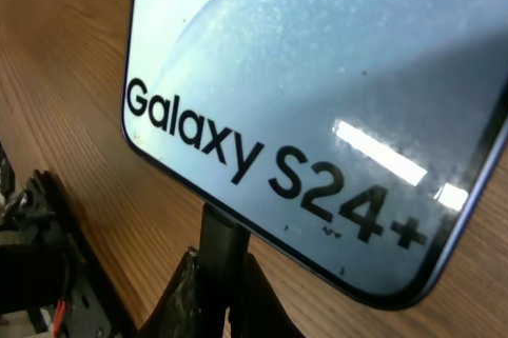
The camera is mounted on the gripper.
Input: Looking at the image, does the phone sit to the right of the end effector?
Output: yes
